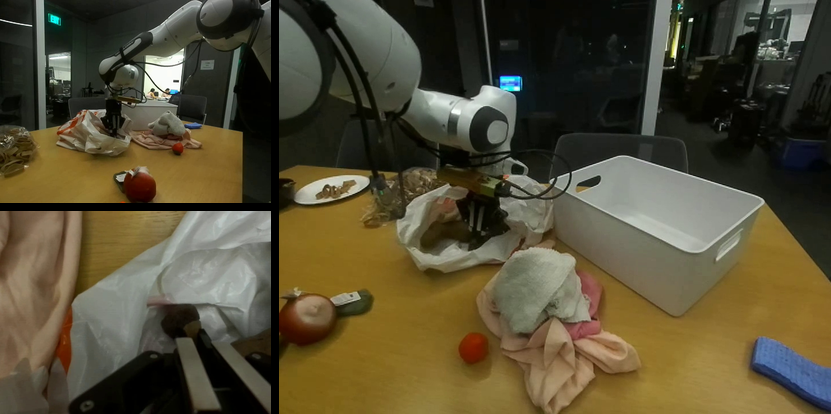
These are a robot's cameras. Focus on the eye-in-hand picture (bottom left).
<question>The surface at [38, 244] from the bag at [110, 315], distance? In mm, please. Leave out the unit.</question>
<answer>75</answer>
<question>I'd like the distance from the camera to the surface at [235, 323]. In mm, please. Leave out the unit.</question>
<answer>175</answer>
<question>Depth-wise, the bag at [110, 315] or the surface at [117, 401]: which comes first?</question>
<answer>surface at [117, 401]</answer>
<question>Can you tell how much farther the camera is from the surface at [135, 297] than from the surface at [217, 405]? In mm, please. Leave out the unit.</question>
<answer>88</answer>
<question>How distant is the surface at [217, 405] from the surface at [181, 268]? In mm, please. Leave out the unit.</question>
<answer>122</answer>
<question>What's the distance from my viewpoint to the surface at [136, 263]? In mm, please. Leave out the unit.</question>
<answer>166</answer>
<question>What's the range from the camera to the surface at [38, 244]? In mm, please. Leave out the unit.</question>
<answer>162</answer>
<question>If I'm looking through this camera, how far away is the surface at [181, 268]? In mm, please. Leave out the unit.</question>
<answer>170</answer>
